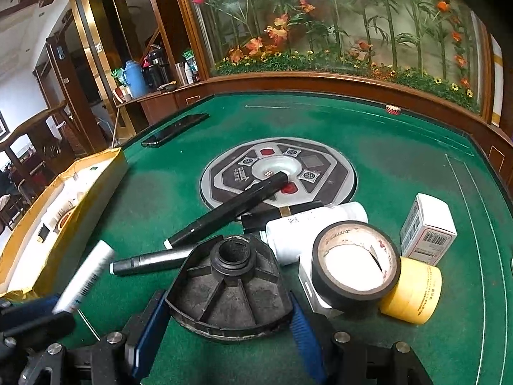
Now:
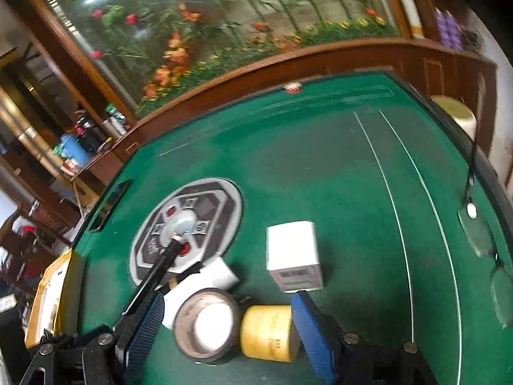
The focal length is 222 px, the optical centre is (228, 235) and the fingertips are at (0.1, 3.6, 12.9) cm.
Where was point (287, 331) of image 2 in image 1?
[439, 288]
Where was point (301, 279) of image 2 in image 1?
[430, 249]
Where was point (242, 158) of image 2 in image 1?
[348, 139]
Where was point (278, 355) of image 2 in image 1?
[422, 314]
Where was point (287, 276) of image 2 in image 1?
[427, 240]
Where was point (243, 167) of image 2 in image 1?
[350, 146]
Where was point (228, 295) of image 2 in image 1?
[385, 236]
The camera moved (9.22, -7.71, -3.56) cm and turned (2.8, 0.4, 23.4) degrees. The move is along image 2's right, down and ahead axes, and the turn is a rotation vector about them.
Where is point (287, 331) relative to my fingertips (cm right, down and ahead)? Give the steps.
Same point in image 1: (439, 288)
Lens distortion: too large to triangulate
Estimated depth ≈ 11.8 cm
Right of the camera ≈ 3.5 cm
Down from the camera ≈ 5.7 cm
Offset = (right, down, depth) − fingertips = (3.5, 5.7, 11.8) − (0.1, 3.6, 12.9) = (3.4, 2.1, -1.1) cm
Would the fingertips close on that exact spot? maybe
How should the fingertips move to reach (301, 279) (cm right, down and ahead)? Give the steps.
Same point in image 1: (430, 249)
Lens distortion: too large to triangulate
Estimated depth ≈ 14.9 cm
Right of the camera ≈ 5.2 cm
Down from the camera ≈ 3.1 cm
Offset = (right, down, depth) − fingertips = (5.2, 3.1, 14.9) − (0.1, 3.6, 12.9) = (5.1, -0.5, 2.0) cm
Would the fingertips close on that exact spot? no
